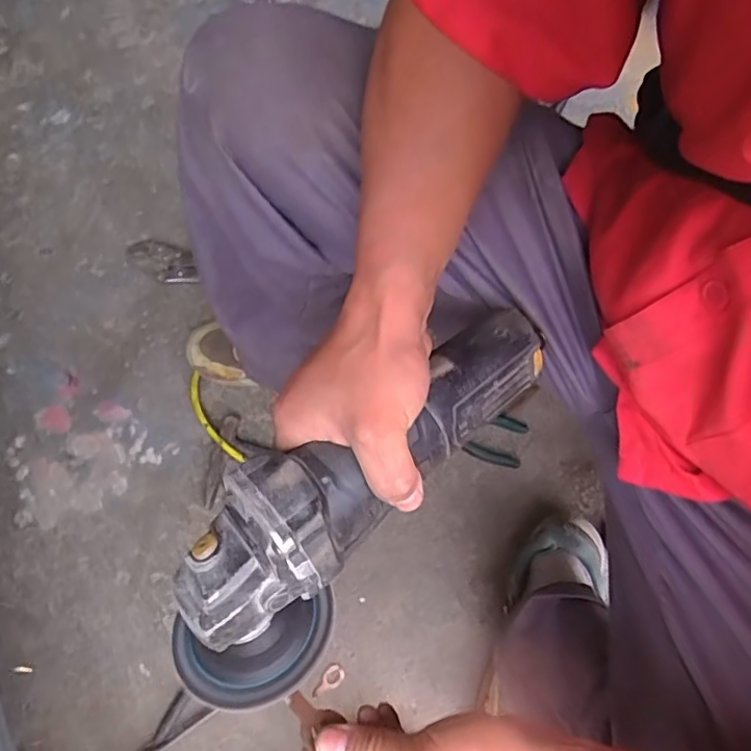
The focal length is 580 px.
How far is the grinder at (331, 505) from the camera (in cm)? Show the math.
Edges: (173, 653), (521, 312)
Physical span ~ 27.5 cm
Span in pixels = sqrt((521 - 173)**2 + (653 - 312)**2) = 487 px
Distance from the camera = focal length * physical span / span in pixels = 580 * 27.5 / 487 = 32.8 cm
